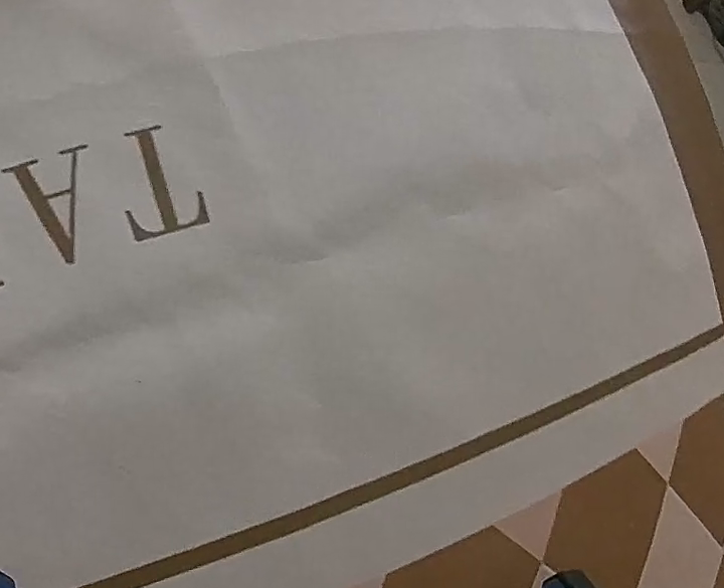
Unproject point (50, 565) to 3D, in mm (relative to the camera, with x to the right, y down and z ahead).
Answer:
(-70, 60, 118)

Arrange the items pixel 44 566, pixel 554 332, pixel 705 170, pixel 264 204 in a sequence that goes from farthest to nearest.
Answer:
pixel 705 170
pixel 554 332
pixel 264 204
pixel 44 566

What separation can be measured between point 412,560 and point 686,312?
0.13 metres

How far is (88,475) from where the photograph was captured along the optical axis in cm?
12.5

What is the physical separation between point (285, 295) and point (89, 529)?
7.2 cm

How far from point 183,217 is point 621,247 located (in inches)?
5.44

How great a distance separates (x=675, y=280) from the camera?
203 mm

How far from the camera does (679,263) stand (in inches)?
8.09

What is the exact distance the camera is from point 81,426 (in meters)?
0.13

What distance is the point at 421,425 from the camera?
0.516ft

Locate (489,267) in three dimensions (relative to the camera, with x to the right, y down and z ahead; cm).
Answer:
(3.6, -0.8, 17.2)

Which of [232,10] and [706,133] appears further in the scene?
[706,133]

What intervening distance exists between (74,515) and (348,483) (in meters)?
0.07

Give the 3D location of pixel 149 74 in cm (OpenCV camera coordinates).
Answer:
(-5.2, -5.8, 14.5)

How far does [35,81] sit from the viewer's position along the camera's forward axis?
134 millimetres

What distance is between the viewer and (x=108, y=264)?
134 mm

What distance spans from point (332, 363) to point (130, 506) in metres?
0.06

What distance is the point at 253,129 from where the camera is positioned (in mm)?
153

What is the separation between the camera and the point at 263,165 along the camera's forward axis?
15.2 cm

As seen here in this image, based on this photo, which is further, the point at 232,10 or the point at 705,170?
the point at 705,170

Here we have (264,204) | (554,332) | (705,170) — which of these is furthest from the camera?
(705,170)

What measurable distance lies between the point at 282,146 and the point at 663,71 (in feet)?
0.55

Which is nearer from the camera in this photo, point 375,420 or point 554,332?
point 375,420
